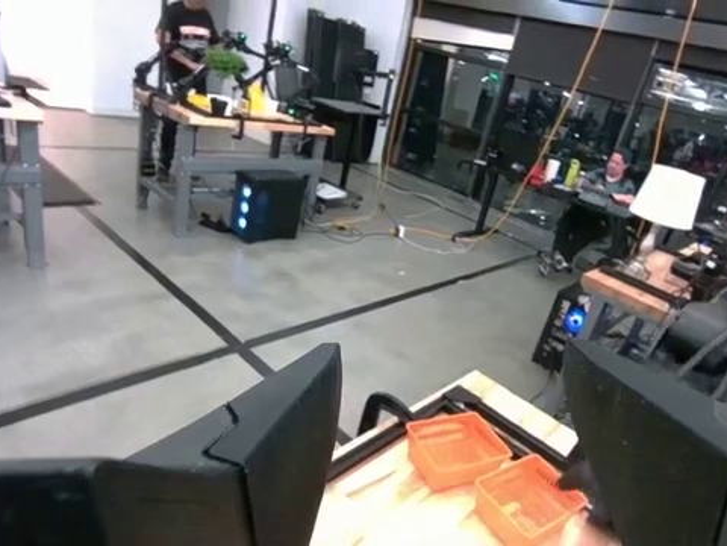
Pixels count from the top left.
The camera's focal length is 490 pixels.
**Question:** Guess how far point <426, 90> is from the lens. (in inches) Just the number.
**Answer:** 240.6

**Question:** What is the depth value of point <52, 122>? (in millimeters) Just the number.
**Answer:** 5714

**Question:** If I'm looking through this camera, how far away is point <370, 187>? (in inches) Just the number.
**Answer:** 246.8

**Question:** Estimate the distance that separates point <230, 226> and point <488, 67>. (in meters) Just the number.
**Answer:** 3.572

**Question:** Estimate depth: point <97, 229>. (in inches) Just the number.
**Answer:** 140.6

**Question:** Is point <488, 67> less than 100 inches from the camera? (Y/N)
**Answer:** N

